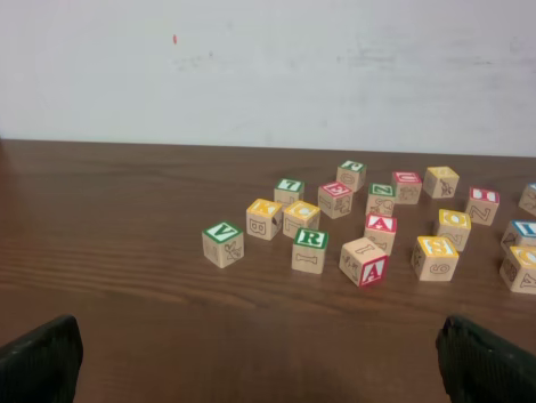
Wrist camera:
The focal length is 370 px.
Q: What is the lateral distance, with direction, from the gripper tips to the cube at <529, 268>? Use a full sentence.
A: Centering the tool tip on the cube at <529, 268> calls for a sideways translation of 23.7 centimetres right.
Q: What is the lateral distance, with direction, from the gripper tips to the block at <222, 235>? Use a full sentence.
A: Centering the tool tip on the block at <222, 235> calls for a sideways translation of 3.3 centimetres left.
Q: How far away does the block at <222, 235> sit from the point where this was shot? Use a full sentence.
A: The block at <222, 235> appears at a camera distance of 36.0 centimetres.
